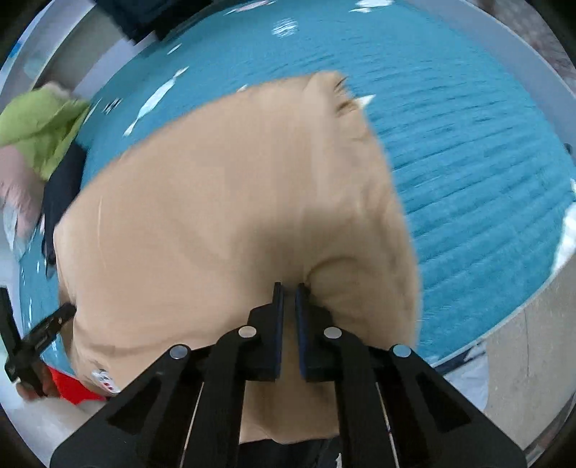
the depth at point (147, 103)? 30.2 centimeters
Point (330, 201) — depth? 13.0 centimeters
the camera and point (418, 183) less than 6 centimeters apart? no
